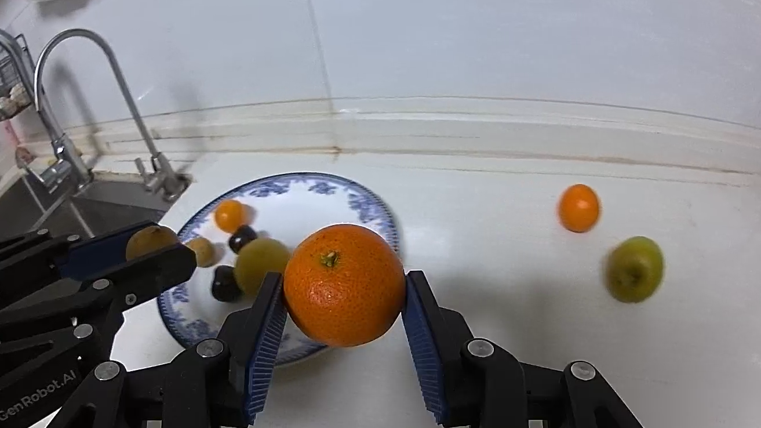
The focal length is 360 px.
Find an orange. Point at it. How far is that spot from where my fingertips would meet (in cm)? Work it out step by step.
Where the fingertips would meet: at (346, 283), depth ≈ 12.9 cm
Orange: at (343, 278), depth ≈ 9.9 cm
Forward = object depth - fingertip depth = 9.9 - 12.9 = -3.0 cm
Right of the fingertips ≈ -0.1 cm
Down from the fingertips ≈ -1.0 cm
Total distance = √(forward² + right² + down²) = √((-3.0)² + (-0.1)² + (-1.0)²) = 3.2 cm
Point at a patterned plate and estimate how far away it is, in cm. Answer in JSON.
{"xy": [291, 205], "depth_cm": 35.5}
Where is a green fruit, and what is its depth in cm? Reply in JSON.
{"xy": [636, 263], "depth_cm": 18.2}
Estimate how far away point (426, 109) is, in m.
0.377
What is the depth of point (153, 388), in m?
0.063
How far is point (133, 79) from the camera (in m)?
0.472
